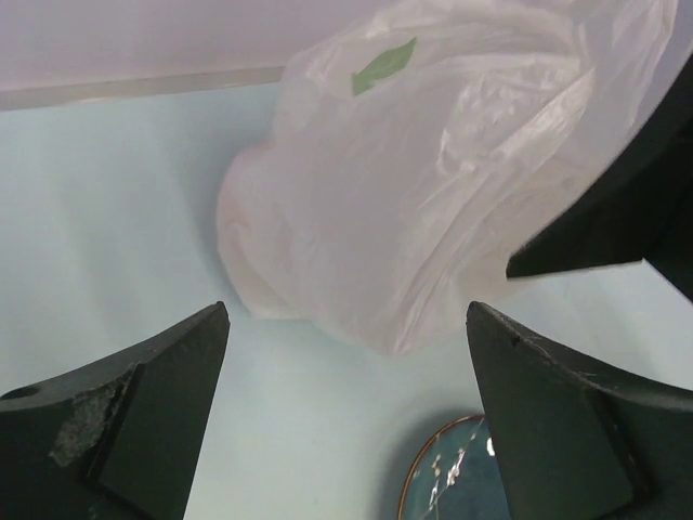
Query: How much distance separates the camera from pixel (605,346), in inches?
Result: 22.8 inches.
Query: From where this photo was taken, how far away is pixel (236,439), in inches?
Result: About 14.6 inches from the camera.
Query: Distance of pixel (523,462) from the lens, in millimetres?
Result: It's 102 millimetres away.
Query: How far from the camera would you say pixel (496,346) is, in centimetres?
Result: 12.1 centimetres.
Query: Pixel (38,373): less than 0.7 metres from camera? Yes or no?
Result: yes
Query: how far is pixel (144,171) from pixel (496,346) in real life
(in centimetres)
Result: Roughly 41.2 centimetres.
